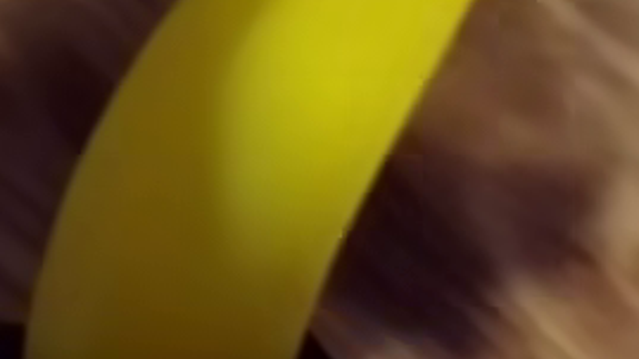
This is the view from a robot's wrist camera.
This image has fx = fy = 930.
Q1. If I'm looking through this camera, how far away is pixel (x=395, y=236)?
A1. 16.0 cm

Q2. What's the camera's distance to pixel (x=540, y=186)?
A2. 16.2 cm

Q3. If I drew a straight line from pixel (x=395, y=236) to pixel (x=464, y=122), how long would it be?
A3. 2.3 cm

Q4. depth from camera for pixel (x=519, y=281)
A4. 16.7 cm

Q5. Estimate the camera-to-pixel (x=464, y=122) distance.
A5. 15.6 cm

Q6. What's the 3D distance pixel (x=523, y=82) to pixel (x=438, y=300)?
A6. 4.2 cm

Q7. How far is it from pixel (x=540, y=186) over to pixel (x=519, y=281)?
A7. 1.8 cm

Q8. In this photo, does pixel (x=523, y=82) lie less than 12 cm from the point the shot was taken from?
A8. No

